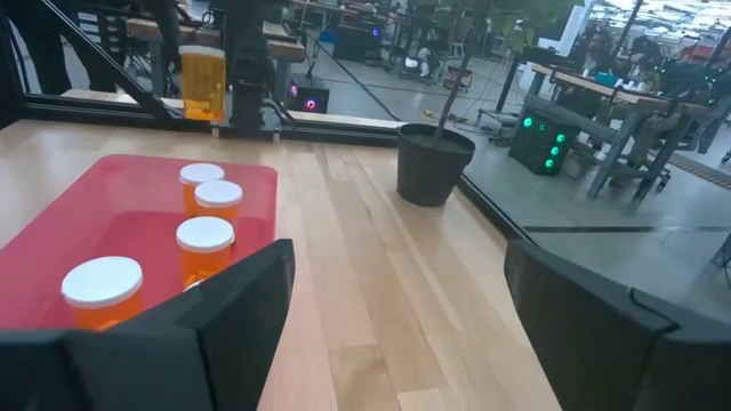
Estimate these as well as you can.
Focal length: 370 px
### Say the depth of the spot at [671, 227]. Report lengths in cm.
Somewhere near 268.5 cm.

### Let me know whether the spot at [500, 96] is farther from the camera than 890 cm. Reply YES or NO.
NO

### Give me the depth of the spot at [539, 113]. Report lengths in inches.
The spot at [539, 113] sits about 126.4 in away.

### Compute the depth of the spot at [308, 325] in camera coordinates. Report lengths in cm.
Close to 33.3 cm.

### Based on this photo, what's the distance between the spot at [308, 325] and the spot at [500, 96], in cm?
About 424.9 cm, straight-line.

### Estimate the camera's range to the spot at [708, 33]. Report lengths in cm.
It's about 312.1 cm away.

